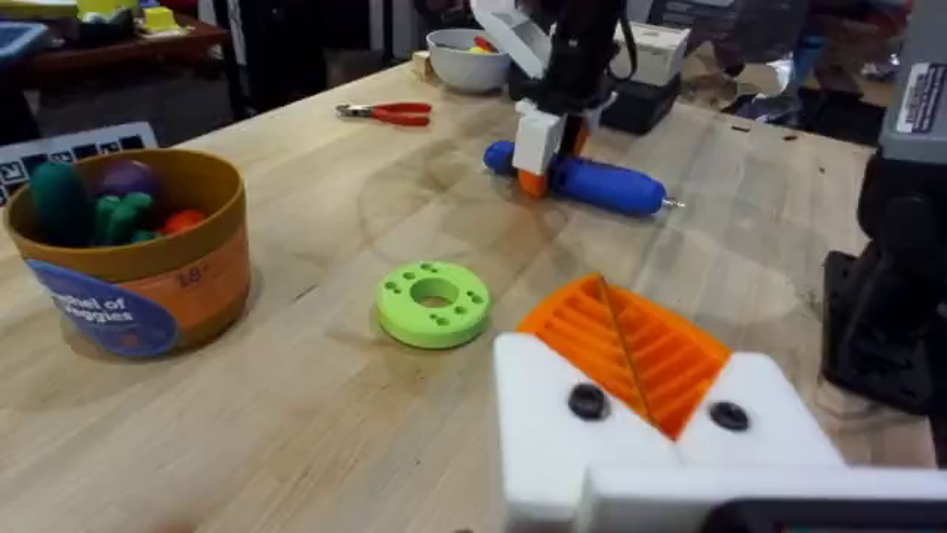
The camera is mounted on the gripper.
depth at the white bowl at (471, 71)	83 cm
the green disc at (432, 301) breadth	9 cm
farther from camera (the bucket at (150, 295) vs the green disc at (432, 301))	The green disc
